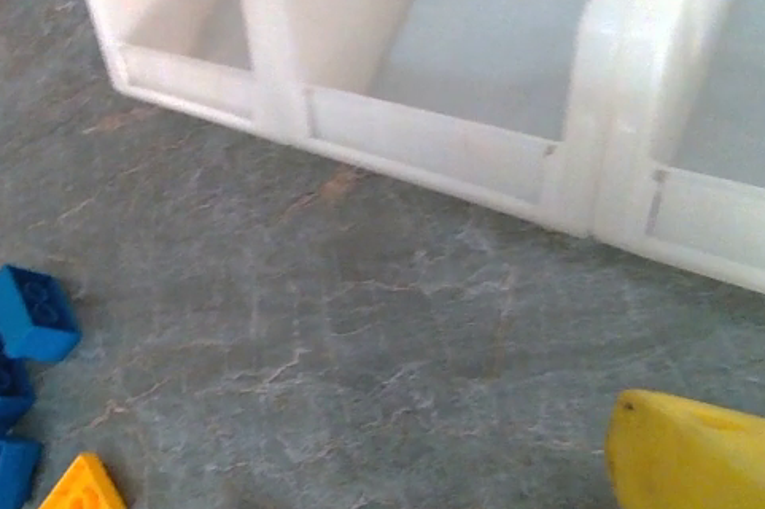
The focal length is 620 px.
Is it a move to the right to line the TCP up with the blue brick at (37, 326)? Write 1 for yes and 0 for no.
0
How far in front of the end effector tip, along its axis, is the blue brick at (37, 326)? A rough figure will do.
17 cm.
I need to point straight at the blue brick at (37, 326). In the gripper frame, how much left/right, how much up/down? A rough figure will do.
12 cm left, then 12 cm down.
